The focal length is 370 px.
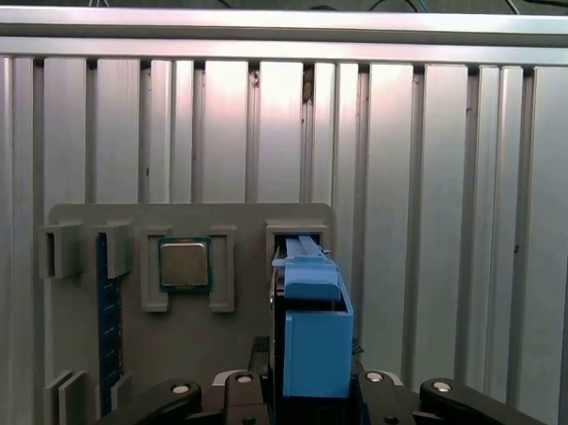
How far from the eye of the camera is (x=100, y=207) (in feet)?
0.88

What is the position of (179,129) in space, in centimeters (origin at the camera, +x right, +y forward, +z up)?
(-7.7, 27.3, 6.1)

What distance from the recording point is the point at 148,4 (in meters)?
1.09

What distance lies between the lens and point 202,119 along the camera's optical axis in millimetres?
274

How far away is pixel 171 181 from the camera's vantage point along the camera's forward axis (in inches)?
10.80

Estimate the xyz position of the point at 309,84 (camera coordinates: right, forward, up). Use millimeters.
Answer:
(19, 275, 95)

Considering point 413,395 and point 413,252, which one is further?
point 413,252

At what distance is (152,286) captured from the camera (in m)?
0.26

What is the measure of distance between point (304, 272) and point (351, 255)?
0.524 ft

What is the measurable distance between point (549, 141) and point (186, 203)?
0.27 meters

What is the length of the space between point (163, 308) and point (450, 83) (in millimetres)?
262

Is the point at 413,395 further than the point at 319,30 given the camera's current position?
No

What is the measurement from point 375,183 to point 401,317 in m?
0.10

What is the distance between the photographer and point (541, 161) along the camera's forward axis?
0.897 ft

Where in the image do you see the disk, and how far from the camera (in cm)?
(309, 330), 11.5 cm

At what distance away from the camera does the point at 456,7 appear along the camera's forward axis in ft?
3.58

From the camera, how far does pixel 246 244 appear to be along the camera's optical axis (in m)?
0.27
